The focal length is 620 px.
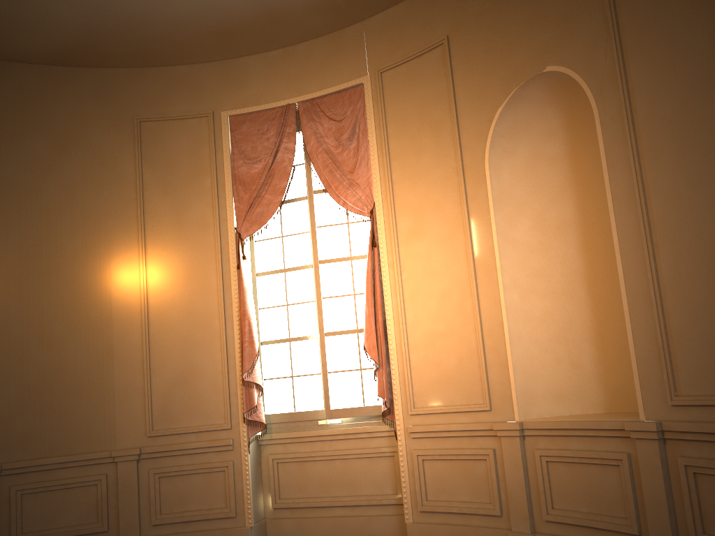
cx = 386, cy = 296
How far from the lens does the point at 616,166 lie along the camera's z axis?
3543 mm

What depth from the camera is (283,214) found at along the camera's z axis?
5579 millimetres

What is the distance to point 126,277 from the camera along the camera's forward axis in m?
5.33

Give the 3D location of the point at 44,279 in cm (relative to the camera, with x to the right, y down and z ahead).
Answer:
(-285, -14, 516)

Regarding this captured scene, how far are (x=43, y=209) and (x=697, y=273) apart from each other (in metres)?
4.99

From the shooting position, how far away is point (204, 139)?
5541mm

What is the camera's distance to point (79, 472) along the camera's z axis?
5.01m

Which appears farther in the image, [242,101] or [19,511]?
[242,101]

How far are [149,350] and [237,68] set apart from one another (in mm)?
2631

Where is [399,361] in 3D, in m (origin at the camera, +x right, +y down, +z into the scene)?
(0.10, 0.51, 4.81)

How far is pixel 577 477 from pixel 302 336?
102 inches

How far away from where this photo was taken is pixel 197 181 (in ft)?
18.0

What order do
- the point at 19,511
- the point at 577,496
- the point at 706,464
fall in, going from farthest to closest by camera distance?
the point at 19,511
the point at 577,496
the point at 706,464

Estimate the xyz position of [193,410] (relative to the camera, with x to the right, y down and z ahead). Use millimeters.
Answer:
(-1626, 956, 5216)

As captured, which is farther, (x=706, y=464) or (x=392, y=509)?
(x=392, y=509)

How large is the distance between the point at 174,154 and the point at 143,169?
0.30 metres

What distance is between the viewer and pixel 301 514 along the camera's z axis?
5.23m

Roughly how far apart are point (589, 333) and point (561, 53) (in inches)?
72.5

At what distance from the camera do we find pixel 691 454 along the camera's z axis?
10.3ft

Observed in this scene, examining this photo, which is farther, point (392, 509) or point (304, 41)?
point (304, 41)

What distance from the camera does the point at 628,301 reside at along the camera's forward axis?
3.49m

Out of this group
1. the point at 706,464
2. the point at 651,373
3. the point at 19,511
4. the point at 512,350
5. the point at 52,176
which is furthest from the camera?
the point at 52,176

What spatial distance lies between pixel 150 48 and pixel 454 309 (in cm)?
347
